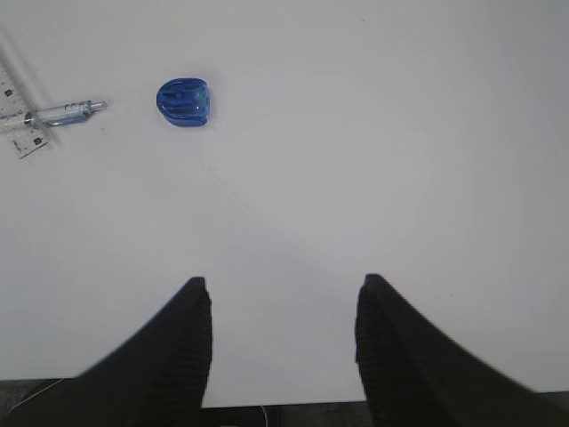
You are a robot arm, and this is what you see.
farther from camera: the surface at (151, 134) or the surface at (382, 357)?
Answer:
The surface at (151, 134).
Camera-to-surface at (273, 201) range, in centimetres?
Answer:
Roughly 34.8 centimeters.
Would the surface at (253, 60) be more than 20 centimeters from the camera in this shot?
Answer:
Yes.
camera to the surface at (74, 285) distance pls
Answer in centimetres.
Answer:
Roughly 33.6 centimeters.
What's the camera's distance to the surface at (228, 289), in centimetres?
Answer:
Roughly 33.5 centimeters.
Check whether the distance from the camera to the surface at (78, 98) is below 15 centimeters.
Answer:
No.
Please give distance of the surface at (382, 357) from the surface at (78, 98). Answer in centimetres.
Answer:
Roughly 35.2 centimeters.
